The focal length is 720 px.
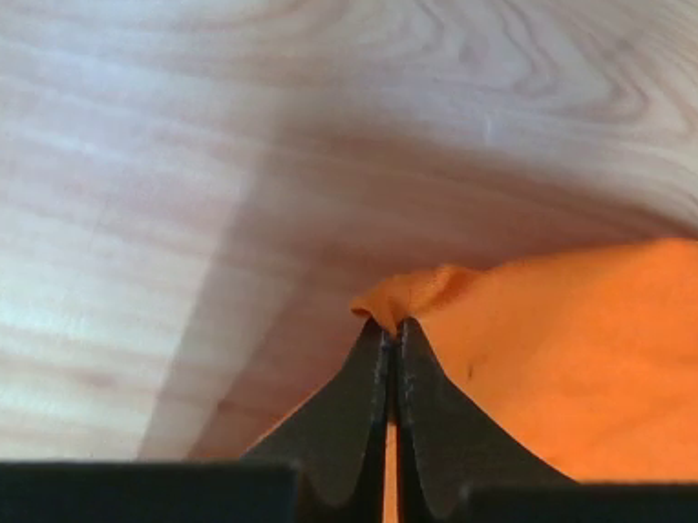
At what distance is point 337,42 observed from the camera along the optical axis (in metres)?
0.179

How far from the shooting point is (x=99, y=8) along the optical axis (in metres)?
0.169

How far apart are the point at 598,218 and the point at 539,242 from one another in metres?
0.019

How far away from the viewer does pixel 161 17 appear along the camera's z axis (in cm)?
17.1

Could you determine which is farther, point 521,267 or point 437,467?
point 521,267

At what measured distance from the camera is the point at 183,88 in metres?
0.180

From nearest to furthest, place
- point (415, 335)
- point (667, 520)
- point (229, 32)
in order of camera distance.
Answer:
point (667, 520) < point (415, 335) < point (229, 32)

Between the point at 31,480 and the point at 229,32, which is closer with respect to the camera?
the point at 31,480

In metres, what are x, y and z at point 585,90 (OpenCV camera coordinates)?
(0.066, -0.048, 0.193)

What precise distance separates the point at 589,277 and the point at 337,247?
0.265 feet

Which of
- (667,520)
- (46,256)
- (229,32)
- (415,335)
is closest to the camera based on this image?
(667,520)

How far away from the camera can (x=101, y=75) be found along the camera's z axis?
0.176 m

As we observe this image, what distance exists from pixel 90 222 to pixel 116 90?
3.7 cm

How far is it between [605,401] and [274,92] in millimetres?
155

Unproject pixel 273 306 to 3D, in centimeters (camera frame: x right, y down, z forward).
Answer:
(-2.2, 1.3, 21.2)

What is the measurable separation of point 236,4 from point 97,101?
0.042 meters

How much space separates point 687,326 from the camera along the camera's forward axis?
235 mm

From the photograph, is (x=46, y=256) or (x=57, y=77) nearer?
(x=57, y=77)

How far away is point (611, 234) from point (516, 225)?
32 millimetres

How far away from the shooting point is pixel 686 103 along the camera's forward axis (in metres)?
0.198

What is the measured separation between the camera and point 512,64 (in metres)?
0.187

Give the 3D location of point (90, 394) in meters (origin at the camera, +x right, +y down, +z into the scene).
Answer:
(-0.077, 0.039, 0.218)

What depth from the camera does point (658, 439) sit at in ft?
0.845
